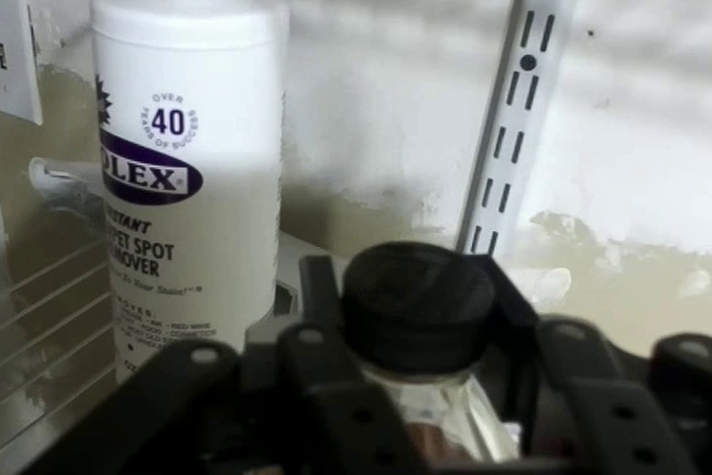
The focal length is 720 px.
If a cord tied at the lens exactly reached the black cap at <417, 299>, would it be too short for the large white Folex bottle at <189, 28>?
(a) no
(b) yes
=> b
Were this image turned on its side clockwise, would the large white Folex bottle at <189, 28> be shown above or below the black cap at <417, 299>?
(a) below
(b) above
=> b
Measuring sideways from the large white Folex bottle at <189, 28>, which edge of the frame, right or left, could a ruler reach only in the longest distance?
(a) right
(b) left
=> a
If the rule is 'grab the large white Folex bottle at <189, 28> unless it is farther from the camera than the black cap at <417, 299>', should the large white Folex bottle at <189, 28> be grabbed?
(a) yes
(b) no
=> b
